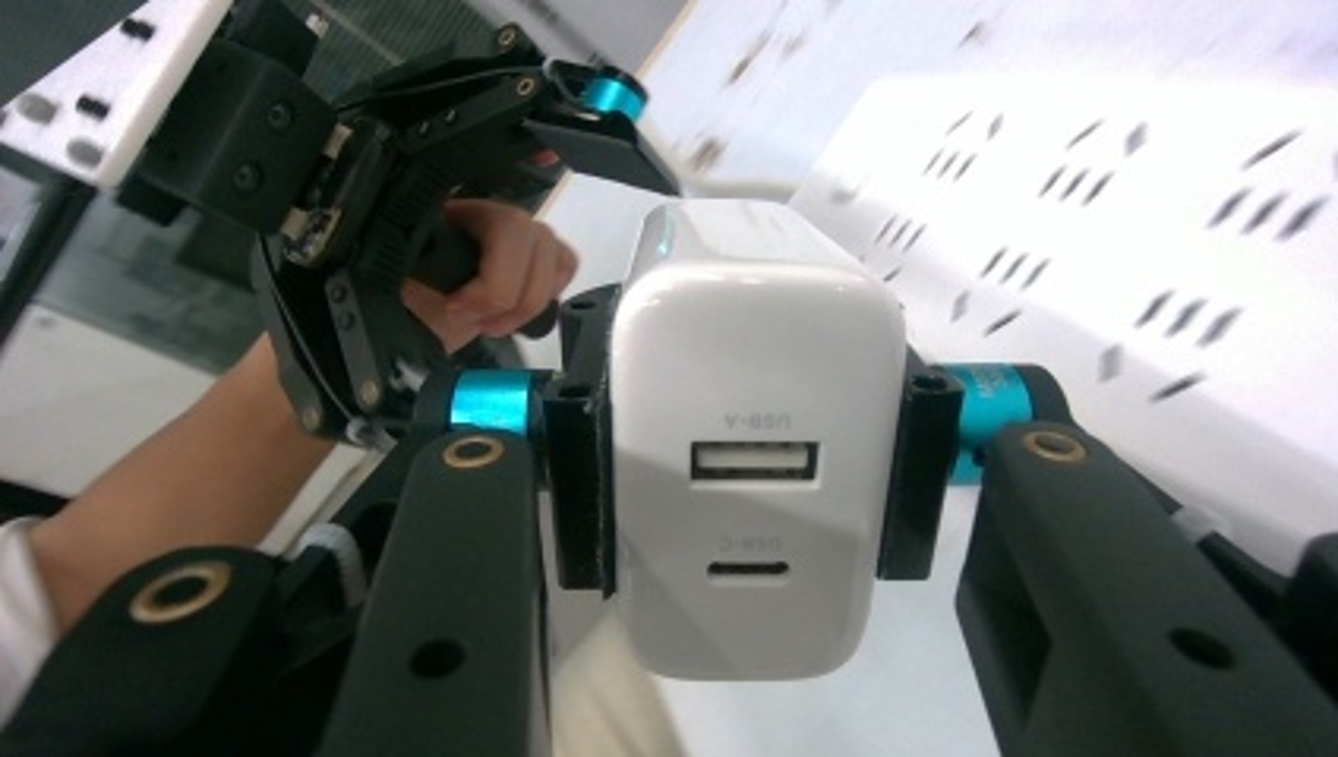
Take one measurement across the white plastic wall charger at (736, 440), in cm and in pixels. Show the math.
True size ≈ 3.4 cm
Endpoints: (613, 440), (891, 440)
Size in the image = 891 − 613 = 278 px
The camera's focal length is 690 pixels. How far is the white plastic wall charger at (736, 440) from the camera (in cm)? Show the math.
Depth = focal length × true size ÷ size in the image = 690 × 3.4 ÷ 278 = 8.4 cm
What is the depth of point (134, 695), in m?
0.048
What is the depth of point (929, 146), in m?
0.215
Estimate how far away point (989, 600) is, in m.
0.077
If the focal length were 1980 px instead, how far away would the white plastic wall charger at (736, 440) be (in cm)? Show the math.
Depth = focal length × true size ÷ size in the image = 1980 × 3.4 ÷ 278 = 24.2 cm
